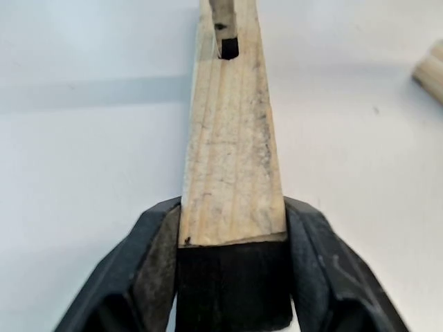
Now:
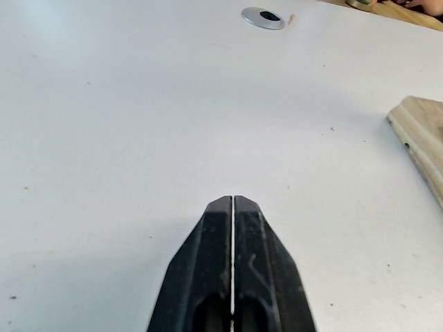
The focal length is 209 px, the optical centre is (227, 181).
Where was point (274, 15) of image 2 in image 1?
out of view
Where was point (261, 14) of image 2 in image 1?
out of view
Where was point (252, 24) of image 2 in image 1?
out of view
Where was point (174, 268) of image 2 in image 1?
on the gripper
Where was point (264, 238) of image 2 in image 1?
on the gripper
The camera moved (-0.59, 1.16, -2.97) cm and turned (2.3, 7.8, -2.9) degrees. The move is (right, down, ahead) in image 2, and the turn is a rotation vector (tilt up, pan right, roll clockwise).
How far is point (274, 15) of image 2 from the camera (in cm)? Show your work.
Match in image 1: out of view, so can't triangulate
Estimated depth: about 29.1 cm
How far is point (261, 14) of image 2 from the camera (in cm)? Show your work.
Match in image 1: out of view, so can't triangulate
Estimated depth: about 28.3 cm
